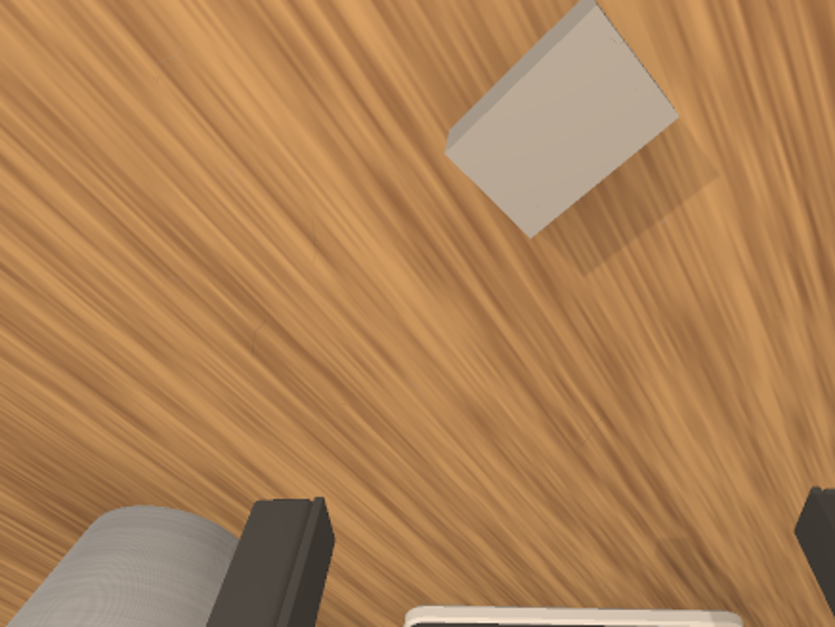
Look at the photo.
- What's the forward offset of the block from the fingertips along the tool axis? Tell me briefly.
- About 7.1 centimetres.
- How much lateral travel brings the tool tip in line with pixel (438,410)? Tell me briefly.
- Best guess: 3.0 centimetres to the left.
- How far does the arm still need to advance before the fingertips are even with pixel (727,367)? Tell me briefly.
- Something like 8.9 centimetres.
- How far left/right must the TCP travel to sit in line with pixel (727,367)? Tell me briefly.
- Around 6.1 centimetres to the right.
